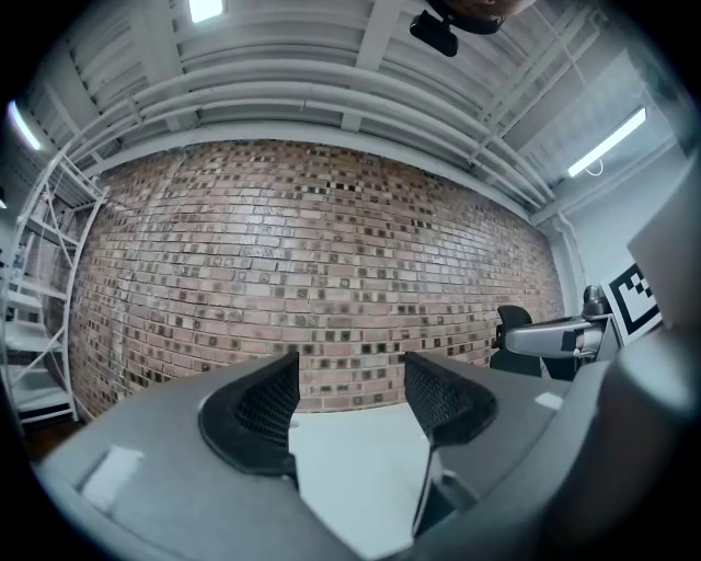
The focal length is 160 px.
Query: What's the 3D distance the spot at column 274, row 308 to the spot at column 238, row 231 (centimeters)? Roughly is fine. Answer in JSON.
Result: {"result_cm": 42}
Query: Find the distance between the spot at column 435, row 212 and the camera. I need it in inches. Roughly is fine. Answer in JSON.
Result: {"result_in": 41}
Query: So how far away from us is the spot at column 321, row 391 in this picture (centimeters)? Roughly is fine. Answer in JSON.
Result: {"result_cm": 61}
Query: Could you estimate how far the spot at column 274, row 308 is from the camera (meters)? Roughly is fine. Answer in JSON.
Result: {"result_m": 0.65}
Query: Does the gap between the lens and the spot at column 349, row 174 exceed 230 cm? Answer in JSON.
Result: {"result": false}
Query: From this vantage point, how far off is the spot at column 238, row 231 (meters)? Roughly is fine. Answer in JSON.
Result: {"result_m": 0.70}
